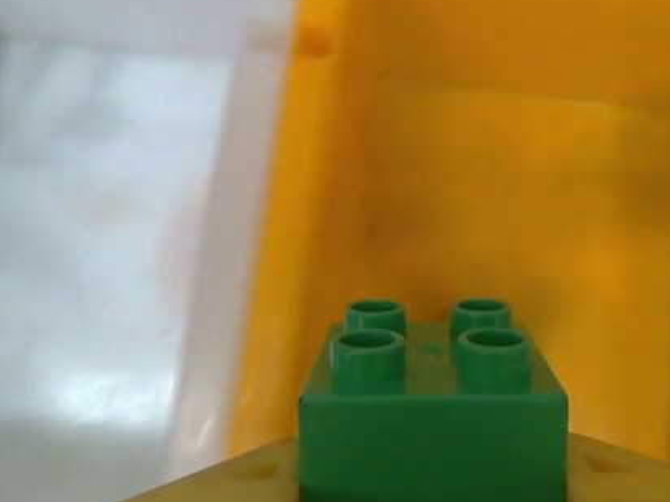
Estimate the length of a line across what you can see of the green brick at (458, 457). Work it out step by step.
Physical size ≈ 3.1 cm
Opposite edges: (298, 457), (567, 457)
Size in pixels = 567 - 298 = 269 px
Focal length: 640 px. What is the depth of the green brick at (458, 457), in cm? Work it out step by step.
Distance from the camera = focal length · physical size / size in pixels = 640 · 3.1 / 269 = 7.4 cm
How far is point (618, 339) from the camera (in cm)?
19.3
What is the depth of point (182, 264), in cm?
19.4
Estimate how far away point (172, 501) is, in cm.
7.2
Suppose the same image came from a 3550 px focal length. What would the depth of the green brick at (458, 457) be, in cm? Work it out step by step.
Distance from the camera = focal length · physical size / size in pixels = 3550 · 3.1 / 269 = 40.9 cm
